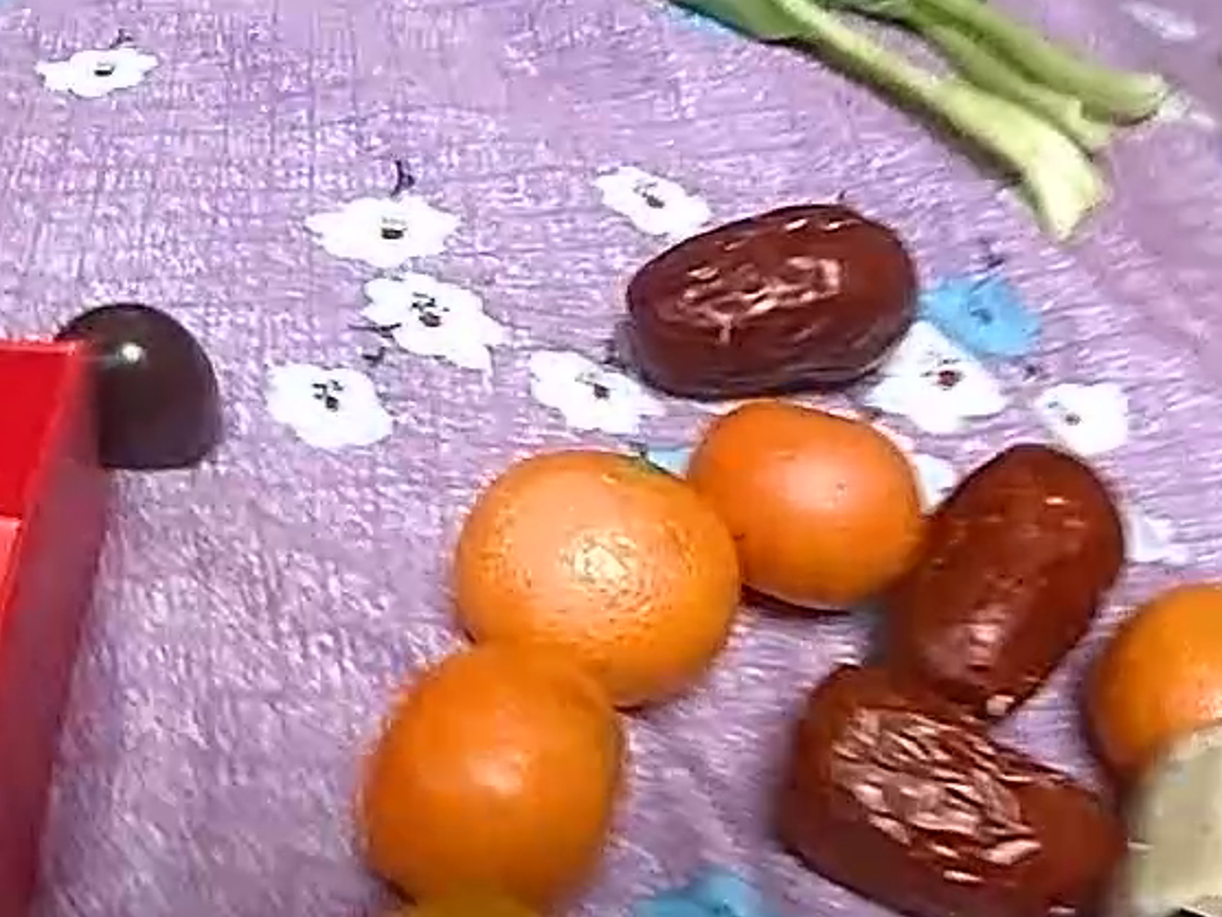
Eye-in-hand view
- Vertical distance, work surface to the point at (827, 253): 23 millimetres.
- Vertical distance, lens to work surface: 145 millimetres.
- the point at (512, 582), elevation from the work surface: 24 millimetres.
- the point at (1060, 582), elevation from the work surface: 19 millimetres.
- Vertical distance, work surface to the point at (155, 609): 0 millimetres.
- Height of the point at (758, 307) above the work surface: 18 millimetres.
